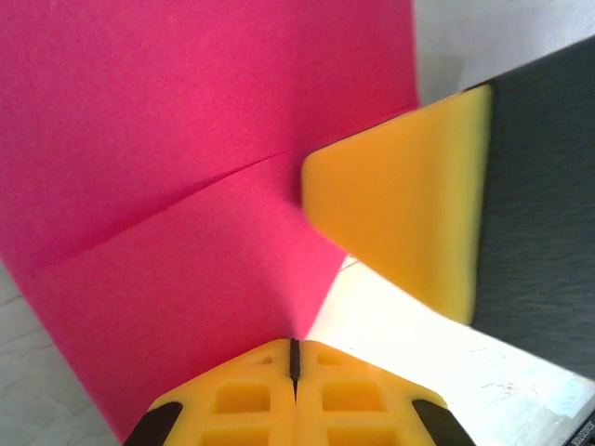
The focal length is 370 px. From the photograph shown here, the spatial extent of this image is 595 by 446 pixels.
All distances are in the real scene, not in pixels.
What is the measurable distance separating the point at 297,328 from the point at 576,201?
0.066m

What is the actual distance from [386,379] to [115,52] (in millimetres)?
74

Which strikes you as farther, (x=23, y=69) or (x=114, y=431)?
(x=114, y=431)

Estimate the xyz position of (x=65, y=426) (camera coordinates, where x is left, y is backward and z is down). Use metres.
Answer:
(0.042, -0.067, 0.037)

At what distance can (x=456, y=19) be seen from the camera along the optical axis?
97 millimetres

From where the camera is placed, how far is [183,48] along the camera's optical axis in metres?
0.061

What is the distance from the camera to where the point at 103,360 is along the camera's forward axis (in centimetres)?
6.7

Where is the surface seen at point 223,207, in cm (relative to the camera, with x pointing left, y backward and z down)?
(1.4, -7.3, -0.3)

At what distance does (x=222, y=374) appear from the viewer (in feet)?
0.240

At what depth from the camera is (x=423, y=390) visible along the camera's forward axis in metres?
0.067

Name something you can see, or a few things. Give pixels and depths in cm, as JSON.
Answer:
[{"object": "paper", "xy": [187, 139], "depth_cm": 6.5}]

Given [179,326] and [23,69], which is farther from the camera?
[179,326]

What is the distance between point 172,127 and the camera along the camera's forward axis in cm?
6.3

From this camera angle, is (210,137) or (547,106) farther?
(210,137)

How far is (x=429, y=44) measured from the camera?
0.094m

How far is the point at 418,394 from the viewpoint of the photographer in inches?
2.56

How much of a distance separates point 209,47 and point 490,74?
93 mm

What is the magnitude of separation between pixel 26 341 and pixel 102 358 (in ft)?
0.042
